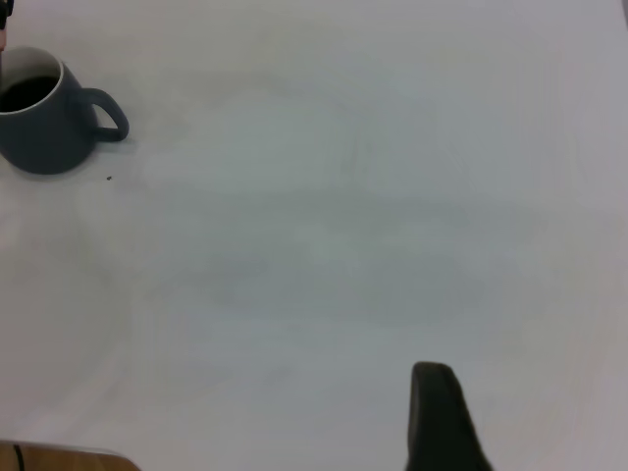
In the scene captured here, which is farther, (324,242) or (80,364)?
(324,242)

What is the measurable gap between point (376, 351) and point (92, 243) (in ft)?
0.875

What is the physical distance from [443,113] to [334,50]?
14.2 centimetres

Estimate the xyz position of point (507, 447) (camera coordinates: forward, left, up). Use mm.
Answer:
(449, -148, -155)

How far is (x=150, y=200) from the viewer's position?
21.96 inches

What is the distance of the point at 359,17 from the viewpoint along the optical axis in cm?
68.7

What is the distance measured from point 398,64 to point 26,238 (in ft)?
1.355

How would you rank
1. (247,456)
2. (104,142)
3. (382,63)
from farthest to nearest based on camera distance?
(382,63) → (104,142) → (247,456)

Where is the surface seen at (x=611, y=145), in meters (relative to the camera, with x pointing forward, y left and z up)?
(0.595, -0.299, 0.094)

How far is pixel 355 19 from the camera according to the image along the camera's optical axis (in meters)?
0.685

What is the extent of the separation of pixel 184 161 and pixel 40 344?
210mm

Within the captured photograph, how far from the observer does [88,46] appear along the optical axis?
2.159 ft

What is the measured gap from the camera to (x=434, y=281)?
518 mm

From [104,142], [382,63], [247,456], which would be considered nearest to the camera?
[247,456]

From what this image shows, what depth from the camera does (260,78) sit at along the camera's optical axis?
63.7cm

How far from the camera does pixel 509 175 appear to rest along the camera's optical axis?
575 mm

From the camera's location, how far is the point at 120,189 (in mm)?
563

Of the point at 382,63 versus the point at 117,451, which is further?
the point at 382,63

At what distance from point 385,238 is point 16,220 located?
1.098 feet

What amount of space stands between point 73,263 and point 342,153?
269 mm

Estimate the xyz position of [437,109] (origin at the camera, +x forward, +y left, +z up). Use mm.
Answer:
(617, -132, 135)

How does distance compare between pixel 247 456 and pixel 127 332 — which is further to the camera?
pixel 127 332

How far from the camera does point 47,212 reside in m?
0.550
